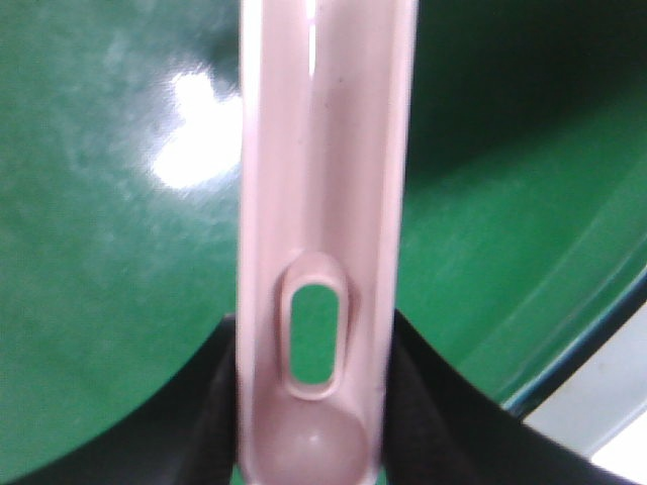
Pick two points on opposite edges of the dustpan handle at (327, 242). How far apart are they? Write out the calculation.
True size: about 3.2 cm
Edges: (240, 241), (399, 243)
Size in pixels = sqrt((399 - 240)^2 + (243 - 241)^2) = 159 px
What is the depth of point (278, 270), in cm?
11.3
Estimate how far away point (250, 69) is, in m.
0.092
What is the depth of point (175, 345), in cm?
22.3
